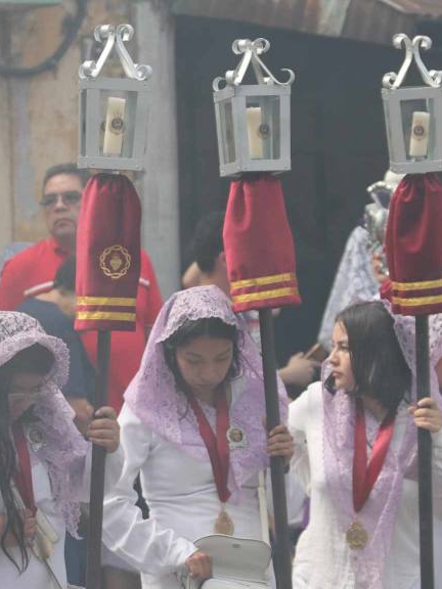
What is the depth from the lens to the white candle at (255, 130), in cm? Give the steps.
Opposite edges: (253, 106), (255, 159)
Actual span parallel to the image plane ≈ 16.9 cm
Apparent span = sqrt((255 - 253)^2 + (159 - 106)^2) = 53 px
Focal length ≈ 3000 px
Depth = focal length * actual span / apparent span = 3000 * 16.9 / 53 = 956.6 cm
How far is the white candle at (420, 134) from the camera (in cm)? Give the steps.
Opposite edges: (421, 111), (417, 157)
Actual span parallel to the image plane ≈ 15.4 cm
Apparent span = sqrt((421 - 417)^2 + (157 - 111)^2) = 46 px
Depth = focal length * actual span / apparent span = 3000 * 15.4 / 46 = 1004.3 cm
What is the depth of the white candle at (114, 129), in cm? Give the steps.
Opposite edges: (117, 96), (111, 156)
Actual span parallel to the image plane ≈ 18.7 cm
Apparent span = sqrt((117 - 111)^2 + (156 - 96)^2) = 60 px
Depth = focal length * actual span / apparent span = 3000 * 18.7 / 60 = 935.0 cm
